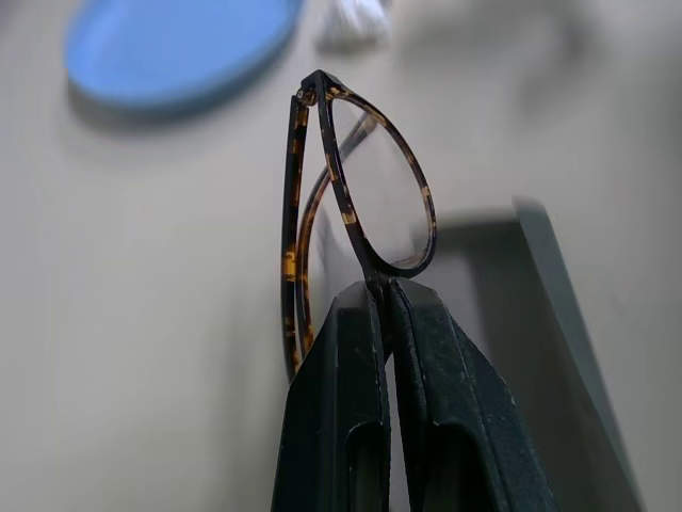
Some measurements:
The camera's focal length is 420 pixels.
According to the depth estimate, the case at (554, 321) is 178 mm from the camera.
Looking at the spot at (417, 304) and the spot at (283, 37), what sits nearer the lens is the spot at (417, 304).
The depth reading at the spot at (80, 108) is 320 mm.
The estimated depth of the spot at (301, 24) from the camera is 302 mm.
